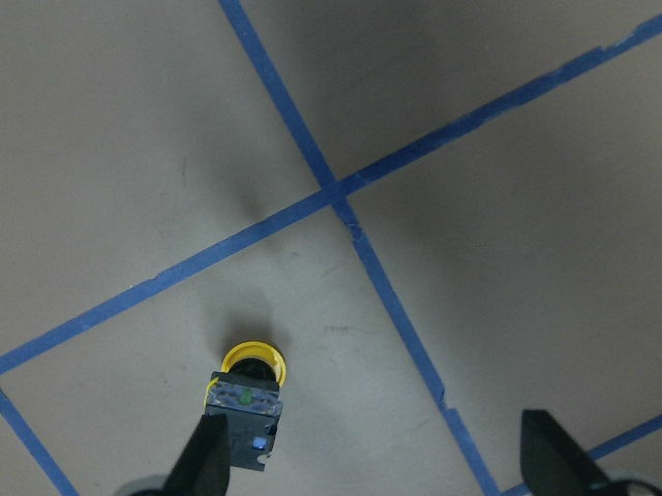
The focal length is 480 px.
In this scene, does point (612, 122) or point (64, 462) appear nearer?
point (612, 122)

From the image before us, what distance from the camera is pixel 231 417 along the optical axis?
0.228m

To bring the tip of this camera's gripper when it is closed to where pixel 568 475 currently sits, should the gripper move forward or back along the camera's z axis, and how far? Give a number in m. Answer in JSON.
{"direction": "back", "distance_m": 0.045}

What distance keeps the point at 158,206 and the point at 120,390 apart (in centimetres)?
11.9

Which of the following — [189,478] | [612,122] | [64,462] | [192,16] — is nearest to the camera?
[189,478]

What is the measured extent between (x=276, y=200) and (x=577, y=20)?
20.0 centimetres

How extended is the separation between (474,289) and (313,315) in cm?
10.1

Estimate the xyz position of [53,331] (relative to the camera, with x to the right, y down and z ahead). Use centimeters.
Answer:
(-17.0, 4.9, 28.9)

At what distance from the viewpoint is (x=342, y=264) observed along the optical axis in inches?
11.46

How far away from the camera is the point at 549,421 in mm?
134

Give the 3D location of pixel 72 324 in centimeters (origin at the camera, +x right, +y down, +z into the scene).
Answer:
(-15.8, 4.5, 28.9)

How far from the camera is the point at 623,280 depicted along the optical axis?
0.302 m

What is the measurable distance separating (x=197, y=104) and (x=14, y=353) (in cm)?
18.8

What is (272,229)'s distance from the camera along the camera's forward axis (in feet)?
0.936

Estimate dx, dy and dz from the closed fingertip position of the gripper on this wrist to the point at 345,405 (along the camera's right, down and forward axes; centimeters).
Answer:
(-0.5, 4.3, 14.8)

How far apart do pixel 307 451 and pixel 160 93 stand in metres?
0.237

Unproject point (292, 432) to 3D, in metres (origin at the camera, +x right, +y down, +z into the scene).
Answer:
(-0.027, 0.118, 0.310)

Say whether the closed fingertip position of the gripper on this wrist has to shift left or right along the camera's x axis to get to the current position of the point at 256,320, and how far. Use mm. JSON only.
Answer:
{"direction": "left", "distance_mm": 60}

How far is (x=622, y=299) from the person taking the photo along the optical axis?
305 mm

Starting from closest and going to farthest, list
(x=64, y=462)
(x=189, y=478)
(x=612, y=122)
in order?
(x=189, y=478) → (x=612, y=122) → (x=64, y=462)

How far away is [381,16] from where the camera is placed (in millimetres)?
266

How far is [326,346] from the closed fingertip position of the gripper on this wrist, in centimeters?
14.1

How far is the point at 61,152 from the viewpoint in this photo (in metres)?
0.271

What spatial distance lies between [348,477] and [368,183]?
0.194 m

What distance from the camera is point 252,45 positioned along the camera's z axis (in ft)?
0.872

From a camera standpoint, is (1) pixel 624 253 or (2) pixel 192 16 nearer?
(2) pixel 192 16
